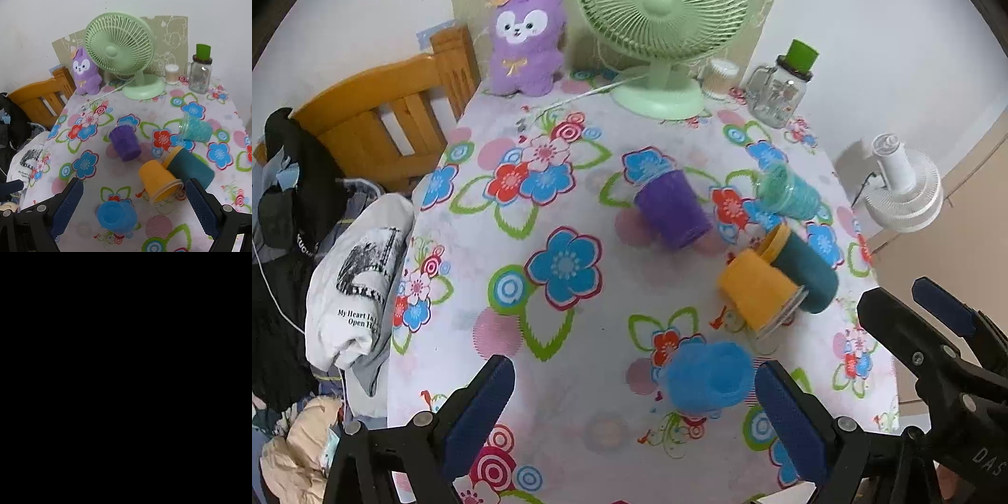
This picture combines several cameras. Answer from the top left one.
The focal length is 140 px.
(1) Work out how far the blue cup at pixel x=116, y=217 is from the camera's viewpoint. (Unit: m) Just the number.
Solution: 0.195
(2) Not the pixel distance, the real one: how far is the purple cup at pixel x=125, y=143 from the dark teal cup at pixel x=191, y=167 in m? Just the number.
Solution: 0.160
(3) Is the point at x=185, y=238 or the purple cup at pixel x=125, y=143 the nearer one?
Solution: point at x=185, y=238
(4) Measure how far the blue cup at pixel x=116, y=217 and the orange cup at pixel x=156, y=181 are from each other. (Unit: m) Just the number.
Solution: 0.099
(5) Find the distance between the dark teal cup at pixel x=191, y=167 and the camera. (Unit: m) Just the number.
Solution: 0.246
